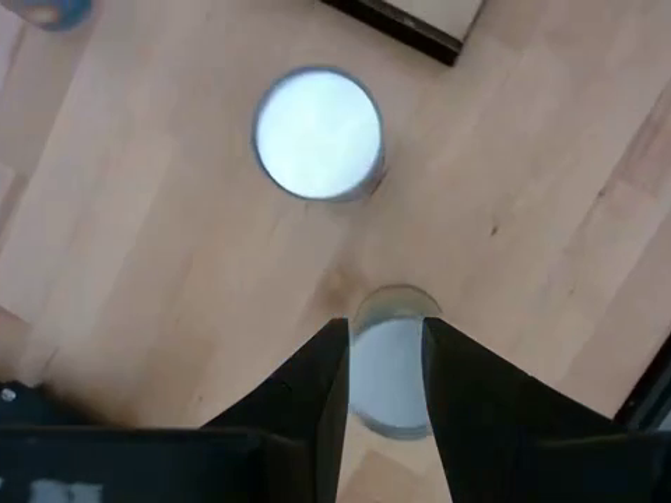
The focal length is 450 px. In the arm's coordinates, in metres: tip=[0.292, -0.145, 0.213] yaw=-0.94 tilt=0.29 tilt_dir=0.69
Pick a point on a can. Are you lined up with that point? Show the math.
Can: pixel (316, 120)
Spot straight below the gripper: (361, 264)
Error right in the image: about -0.025 m
Error up in the image: about 0.079 m
Image right, in the arm's axes = (cos(yaw), sin(yaw)) = (cos(-0.94), sin(-0.94)) = (0.590, -0.808)
Image up, in the arm's axes = (-sin(yaw), cos(yaw)) = (0.808, 0.590)
Move = error right * image right + error up * image up = -0.025 * (0.590, -0.808) + 0.079 * (0.808, 0.590) = (0.049, 0.067) m
Target = tip + move = (0.292, -0.145) + (0.049, 0.067) = (0.341, -0.078) m
Distance to move = sqrt(0.049^2 + 0.067^2) = 0.083 m
Lined up (within 0.02 m)? 0.083 >= 0.02, so no
